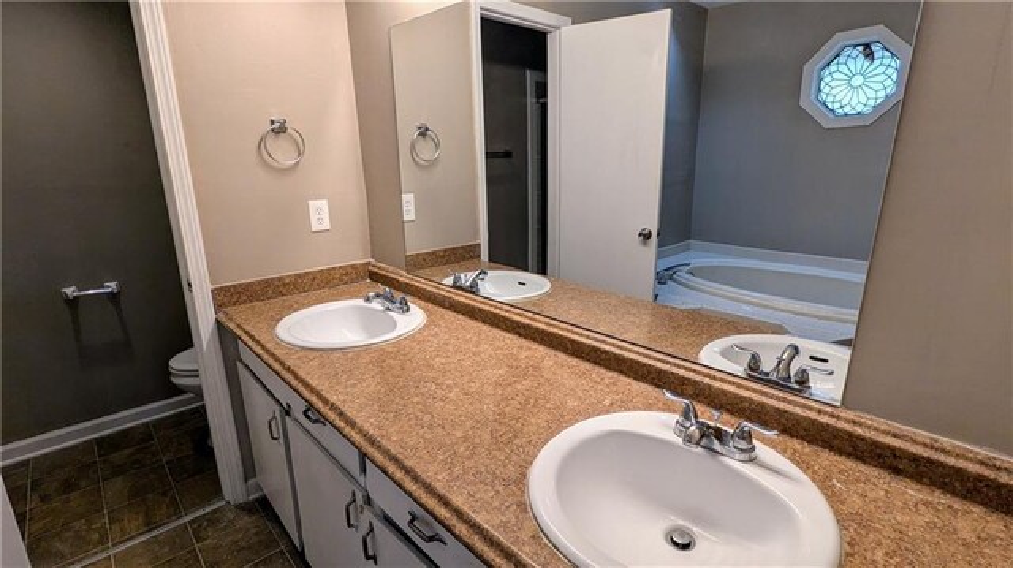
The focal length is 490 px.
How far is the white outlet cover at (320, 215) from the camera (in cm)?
195.5
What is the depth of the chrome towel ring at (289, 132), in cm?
179.9
